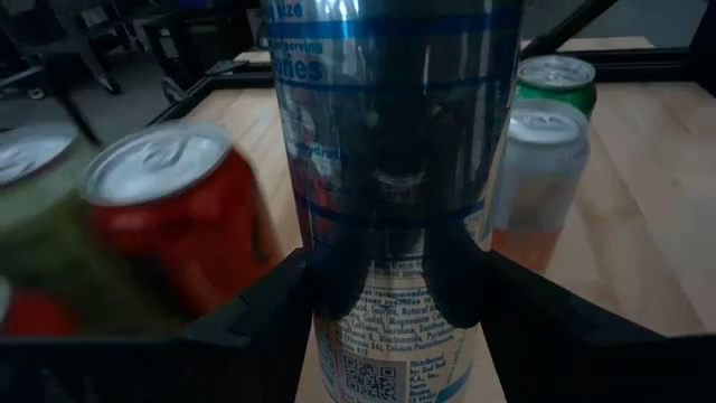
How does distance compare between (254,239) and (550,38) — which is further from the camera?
(550,38)

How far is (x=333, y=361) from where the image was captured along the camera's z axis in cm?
9.9

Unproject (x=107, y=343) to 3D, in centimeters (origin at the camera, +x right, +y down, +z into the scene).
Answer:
(-2.4, 1.3, 3.4)

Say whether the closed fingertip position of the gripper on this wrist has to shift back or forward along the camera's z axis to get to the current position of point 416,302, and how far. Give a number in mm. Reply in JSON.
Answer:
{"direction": "back", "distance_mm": 28}

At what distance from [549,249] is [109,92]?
3.640 meters

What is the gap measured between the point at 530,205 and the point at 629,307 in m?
0.113

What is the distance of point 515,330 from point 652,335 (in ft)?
0.081

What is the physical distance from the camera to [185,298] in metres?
0.148

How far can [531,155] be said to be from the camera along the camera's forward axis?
202 mm

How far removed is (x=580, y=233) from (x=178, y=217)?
306 millimetres

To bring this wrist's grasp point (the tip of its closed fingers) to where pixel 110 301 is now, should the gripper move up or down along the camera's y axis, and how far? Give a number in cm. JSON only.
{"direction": "down", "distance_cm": 2.6}

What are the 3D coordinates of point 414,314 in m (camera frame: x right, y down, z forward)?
(0.012, 0.025, 0.083)

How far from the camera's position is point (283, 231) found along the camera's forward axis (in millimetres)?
347

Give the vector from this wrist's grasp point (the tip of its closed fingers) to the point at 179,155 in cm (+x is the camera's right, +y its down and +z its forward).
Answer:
(-8.2, -3.9, 3.4)

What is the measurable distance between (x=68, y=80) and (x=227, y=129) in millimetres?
3576

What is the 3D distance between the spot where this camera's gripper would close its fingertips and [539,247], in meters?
0.174

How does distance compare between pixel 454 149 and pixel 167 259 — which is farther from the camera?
pixel 167 259

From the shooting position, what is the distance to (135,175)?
5.34 inches

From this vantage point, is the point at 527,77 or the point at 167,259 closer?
the point at 167,259

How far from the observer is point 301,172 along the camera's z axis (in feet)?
0.260

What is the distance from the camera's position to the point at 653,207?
0.316 metres

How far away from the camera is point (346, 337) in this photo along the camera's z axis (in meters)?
0.091

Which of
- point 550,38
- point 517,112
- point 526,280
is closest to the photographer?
point 526,280

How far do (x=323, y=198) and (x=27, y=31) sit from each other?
4.014 metres

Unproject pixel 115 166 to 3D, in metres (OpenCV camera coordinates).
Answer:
(-0.096, -0.015, 0.141)

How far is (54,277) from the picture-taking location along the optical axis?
159 mm

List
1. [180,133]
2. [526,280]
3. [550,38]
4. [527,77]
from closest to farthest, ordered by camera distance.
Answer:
[526,280] → [180,133] → [527,77] → [550,38]
